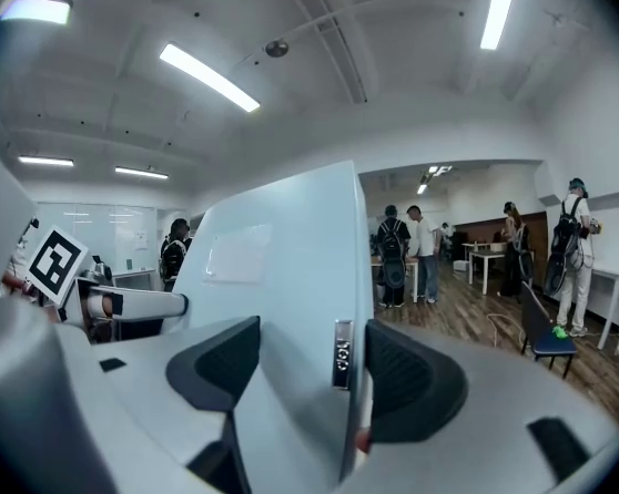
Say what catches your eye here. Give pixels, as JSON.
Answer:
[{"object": "small tag", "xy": [343, 353]}, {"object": "panel", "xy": [275, 264]}]

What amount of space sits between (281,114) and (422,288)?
14.061 feet

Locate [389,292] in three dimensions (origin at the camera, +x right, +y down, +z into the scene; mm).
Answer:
(1368, 799, 2667)

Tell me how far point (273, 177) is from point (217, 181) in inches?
78.74

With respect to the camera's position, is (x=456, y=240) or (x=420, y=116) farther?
(x=456, y=240)

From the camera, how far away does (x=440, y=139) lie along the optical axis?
1729 millimetres

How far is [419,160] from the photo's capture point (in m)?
1.916

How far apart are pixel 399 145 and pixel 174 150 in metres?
4.985

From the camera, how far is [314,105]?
8.106 ft

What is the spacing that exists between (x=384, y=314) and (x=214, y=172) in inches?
203.08

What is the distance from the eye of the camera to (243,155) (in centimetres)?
344.7

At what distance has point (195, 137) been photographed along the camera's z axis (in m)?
2.988

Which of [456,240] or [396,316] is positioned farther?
[456,240]

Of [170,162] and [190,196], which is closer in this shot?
[170,162]

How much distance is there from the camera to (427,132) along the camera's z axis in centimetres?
180.1

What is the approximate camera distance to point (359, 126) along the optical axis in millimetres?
2244

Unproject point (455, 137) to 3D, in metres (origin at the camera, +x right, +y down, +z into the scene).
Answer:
(2.064, -1.514, 1.624)

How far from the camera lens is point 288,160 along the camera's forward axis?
9.525ft
